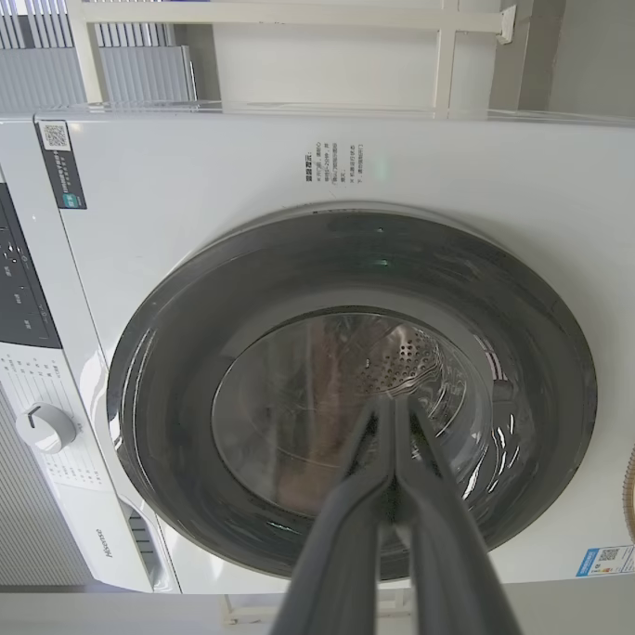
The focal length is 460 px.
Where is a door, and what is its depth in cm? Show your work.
Pixel: (176, 370)
Opposite edges: (119, 419), (590, 352)
Apparent span = sqrt((590 - 119)**2 + (419 - 352)**2) = 476 px
Actual span ~ 41.9 cm
Distance from the camera = focal length * actual span / apparent span = 460 * 41.9 / 476 = 40.5 cm
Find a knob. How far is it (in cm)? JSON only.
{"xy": [46, 427], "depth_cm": 45.2}
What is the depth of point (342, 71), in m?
1.078
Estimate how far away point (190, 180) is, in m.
0.356
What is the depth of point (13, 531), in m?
1.713
